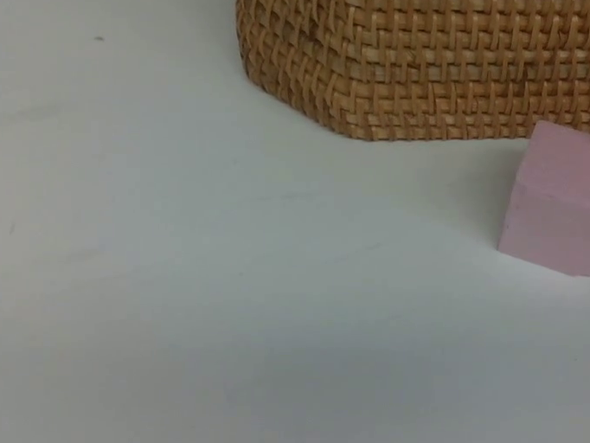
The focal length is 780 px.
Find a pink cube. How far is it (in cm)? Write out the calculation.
Position in the image: (562, 217)
Endpoints: (547, 266), (587, 133)
Size in the image = √((587 - 547)² + (266 - 133)²) = 139 px
Real size ≈ 4.7 cm
Depth = focal length × real size / size in the image = 780 × 4.7 / 139 = 26.4 cm
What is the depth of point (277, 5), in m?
0.282
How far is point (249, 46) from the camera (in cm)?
30.9
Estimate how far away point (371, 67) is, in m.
0.276
